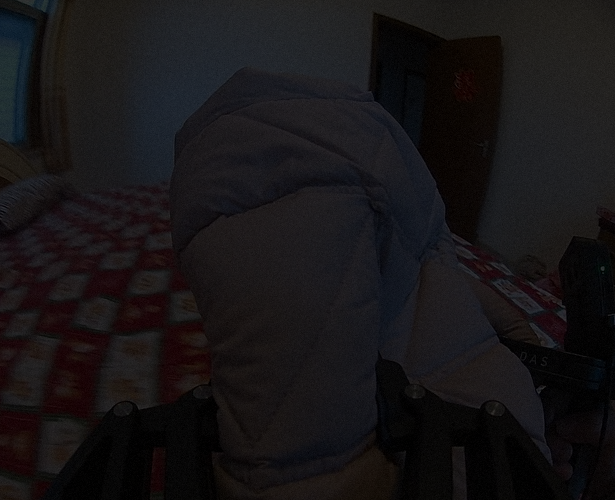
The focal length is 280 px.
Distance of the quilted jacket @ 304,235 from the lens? 8.2 cm
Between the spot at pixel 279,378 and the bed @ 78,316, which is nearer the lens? the spot at pixel 279,378
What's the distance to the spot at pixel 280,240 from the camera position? 8.1 cm
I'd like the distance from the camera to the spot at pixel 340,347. 7.1 cm
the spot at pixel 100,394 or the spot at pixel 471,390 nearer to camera the spot at pixel 471,390
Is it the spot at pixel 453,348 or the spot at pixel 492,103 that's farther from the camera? the spot at pixel 492,103
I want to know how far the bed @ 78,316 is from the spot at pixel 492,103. 267.6 cm
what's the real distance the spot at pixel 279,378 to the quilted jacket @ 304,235 4.1 cm
